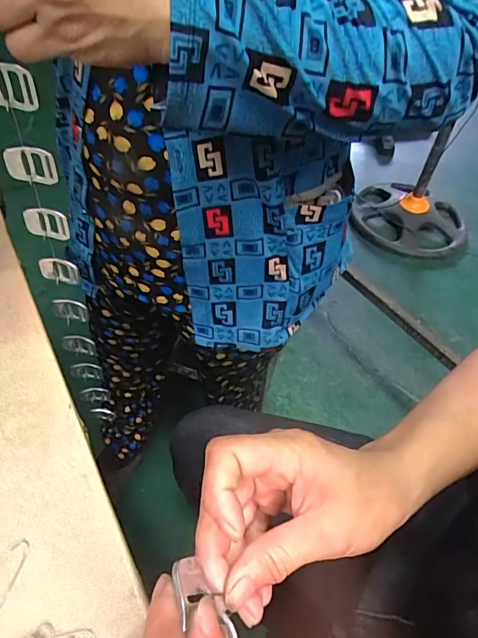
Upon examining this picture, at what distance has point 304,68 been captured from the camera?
0.900ft

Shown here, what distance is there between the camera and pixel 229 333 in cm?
54.7

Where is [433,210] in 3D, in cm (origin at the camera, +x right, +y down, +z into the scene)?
(92.5, -51.2, 212.9)

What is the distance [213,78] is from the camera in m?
0.272

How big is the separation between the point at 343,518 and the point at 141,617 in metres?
0.156

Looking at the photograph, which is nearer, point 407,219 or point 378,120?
point 378,120

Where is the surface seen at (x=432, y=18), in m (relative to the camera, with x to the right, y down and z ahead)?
(0.122, -0.190, 0.284)

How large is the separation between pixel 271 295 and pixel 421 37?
11.24 inches

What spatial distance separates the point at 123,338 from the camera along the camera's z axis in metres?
0.708

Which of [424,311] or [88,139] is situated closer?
[88,139]

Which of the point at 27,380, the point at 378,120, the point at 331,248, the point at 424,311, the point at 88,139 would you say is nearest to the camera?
the point at 378,120

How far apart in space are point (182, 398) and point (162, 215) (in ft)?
2.662

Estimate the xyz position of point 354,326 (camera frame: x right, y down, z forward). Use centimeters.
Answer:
(39.5, 2.8, 153.9)

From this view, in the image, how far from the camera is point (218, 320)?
1.761ft

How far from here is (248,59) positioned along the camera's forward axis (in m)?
0.261

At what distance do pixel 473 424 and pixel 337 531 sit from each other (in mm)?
120

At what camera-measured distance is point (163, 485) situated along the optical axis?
3.724 feet

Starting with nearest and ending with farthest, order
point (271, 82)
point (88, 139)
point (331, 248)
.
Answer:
point (271, 82) → point (88, 139) → point (331, 248)

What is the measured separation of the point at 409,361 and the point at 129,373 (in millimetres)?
1023

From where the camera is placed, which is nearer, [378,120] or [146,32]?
[146,32]

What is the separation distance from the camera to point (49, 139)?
506mm

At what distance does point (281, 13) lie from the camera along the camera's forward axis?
0.264 metres

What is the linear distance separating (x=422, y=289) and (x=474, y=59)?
1.600 metres
